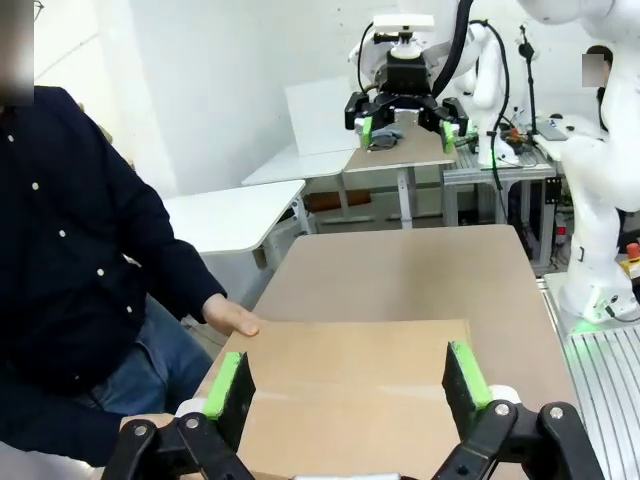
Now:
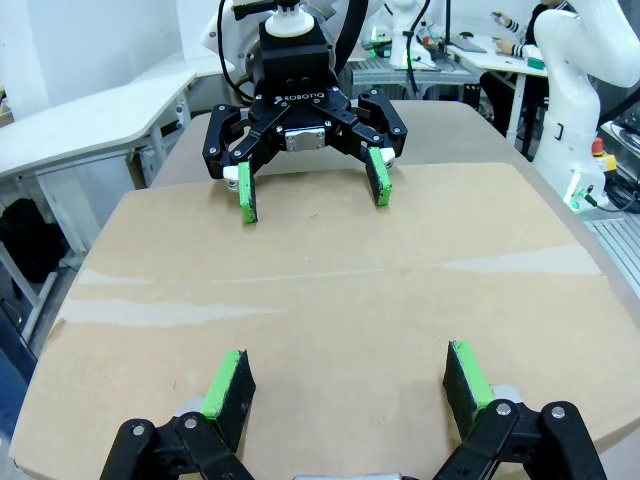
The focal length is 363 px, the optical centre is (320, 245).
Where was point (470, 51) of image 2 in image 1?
[553, 140]
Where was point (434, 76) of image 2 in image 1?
[517, 172]
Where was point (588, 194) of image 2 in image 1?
[609, 305]
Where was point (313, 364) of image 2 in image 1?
[301, 422]
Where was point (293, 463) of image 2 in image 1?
[280, 453]
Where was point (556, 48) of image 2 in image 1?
[575, 176]
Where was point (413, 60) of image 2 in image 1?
[497, 159]
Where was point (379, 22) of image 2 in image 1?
[473, 113]
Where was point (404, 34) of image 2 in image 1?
[488, 134]
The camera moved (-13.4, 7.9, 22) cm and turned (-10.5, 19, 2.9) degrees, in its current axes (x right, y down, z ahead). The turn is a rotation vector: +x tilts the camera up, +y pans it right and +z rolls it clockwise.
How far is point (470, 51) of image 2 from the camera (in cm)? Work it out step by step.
In image 1: (553, 140)
Lens distortion: too large to triangulate
Depth by eye ≈ 163.5 cm
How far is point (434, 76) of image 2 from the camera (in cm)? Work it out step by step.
In image 1: (517, 172)
Lens distortion: too large to triangulate
Depth by eye ≈ 145.0 cm
